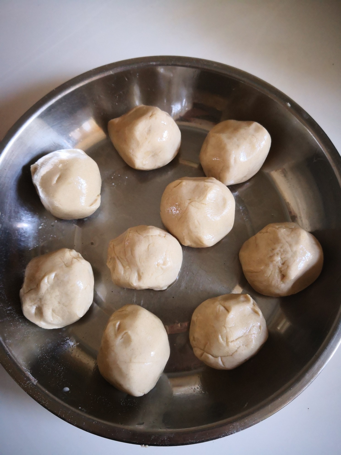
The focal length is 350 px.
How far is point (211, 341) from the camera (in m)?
0.255
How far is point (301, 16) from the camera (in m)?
0.343
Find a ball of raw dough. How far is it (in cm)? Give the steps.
Pixel: (133, 350)
Edges: (130, 394), (136, 305)
Apparent size = sqrt((136 - 130)^2 + (394 - 305)^2) = 89 px
True size ≈ 6.3 cm
Depth = focal length * true size / apparent size = 350 * 6.3 / 89 = 24.8 cm
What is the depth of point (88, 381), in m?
0.260
